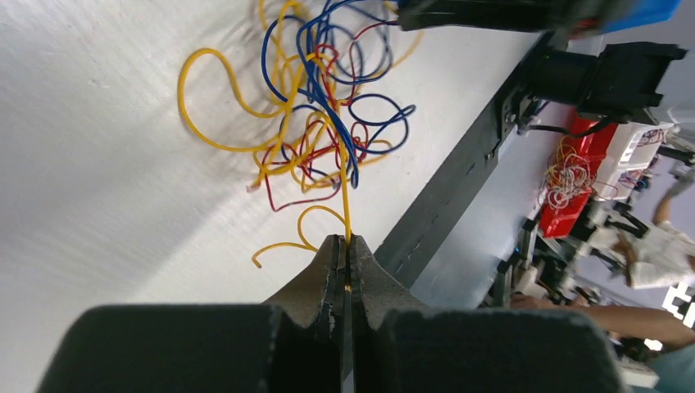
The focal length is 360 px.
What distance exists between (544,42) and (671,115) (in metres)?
0.169

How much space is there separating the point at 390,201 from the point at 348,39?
0.524 ft

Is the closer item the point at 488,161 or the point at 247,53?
the point at 247,53

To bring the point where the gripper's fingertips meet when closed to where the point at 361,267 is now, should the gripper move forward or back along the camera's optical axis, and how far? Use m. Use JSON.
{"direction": "back", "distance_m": 0.047}

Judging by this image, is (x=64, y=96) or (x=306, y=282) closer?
(x=306, y=282)

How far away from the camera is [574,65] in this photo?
436mm

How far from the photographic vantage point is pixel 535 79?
46.1 cm

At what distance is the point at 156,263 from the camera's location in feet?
0.631

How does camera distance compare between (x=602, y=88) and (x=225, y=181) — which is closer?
(x=225, y=181)

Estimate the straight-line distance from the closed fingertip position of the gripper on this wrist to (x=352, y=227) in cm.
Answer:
16.5

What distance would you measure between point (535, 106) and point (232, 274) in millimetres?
491

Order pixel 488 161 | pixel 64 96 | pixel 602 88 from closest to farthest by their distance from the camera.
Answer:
1. pixel 64 96
2. pixel 602 88
3. pixel 488 161

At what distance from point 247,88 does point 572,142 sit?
0.803m

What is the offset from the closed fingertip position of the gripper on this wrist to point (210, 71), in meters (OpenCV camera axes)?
(-0.070, -0.079, 0.025)

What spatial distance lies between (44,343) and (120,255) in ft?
0.172

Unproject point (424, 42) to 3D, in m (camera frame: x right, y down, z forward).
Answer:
(0.057, -0.123, 0.287)

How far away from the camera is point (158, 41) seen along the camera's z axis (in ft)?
0.503

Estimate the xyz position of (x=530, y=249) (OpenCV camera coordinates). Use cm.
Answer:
(43.8, 13.7, 87.8)

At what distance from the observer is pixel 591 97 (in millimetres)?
424

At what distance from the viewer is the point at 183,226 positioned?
0.644 feet

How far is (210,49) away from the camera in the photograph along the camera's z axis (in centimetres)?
16.9

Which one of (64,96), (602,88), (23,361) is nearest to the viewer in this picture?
(64,96)

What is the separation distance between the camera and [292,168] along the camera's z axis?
0.228 m

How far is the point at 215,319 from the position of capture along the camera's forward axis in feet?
0.105

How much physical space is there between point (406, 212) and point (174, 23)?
272mm

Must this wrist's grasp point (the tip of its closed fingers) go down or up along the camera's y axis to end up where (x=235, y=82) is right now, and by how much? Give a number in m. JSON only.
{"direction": "up", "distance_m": 0.077}

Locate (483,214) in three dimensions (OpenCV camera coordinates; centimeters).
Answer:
(20.8, 3.3, 57.0)
